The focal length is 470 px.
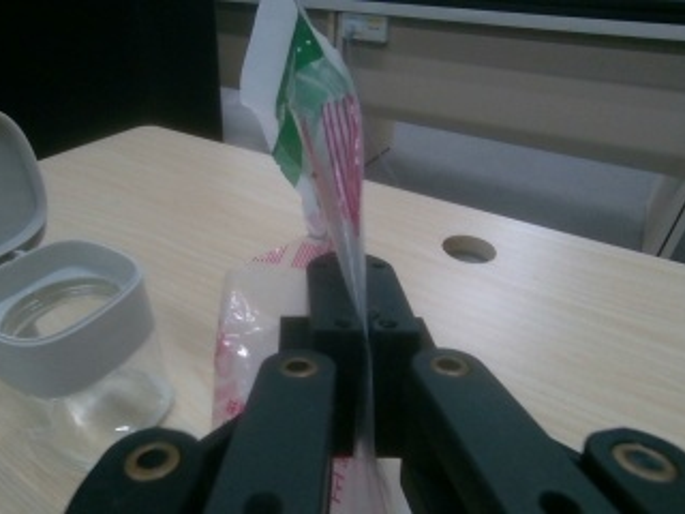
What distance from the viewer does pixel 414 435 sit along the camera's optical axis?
2.89 inches

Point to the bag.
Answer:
(309, 97)

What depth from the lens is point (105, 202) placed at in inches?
19.76

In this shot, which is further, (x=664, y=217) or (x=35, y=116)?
(x=664, y=217)

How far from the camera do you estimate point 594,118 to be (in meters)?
1.60

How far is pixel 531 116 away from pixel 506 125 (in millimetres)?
86

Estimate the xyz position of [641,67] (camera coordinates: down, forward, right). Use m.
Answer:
(-0.569, 1.472, 0.891)

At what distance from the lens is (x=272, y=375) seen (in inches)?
2.64

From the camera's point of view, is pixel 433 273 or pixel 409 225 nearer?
pixel 433 273

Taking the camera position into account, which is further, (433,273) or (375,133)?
(375,133)

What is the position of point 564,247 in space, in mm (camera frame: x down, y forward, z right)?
(-9, 479, 217)

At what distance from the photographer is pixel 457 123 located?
5.807ft

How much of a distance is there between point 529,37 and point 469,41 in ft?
0.60

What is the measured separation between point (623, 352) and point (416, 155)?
2.25 metres

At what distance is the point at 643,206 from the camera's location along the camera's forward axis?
217.3 centimetres

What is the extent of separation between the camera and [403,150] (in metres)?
2.54

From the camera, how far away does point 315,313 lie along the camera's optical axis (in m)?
0.09

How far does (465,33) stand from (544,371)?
4.973 ft
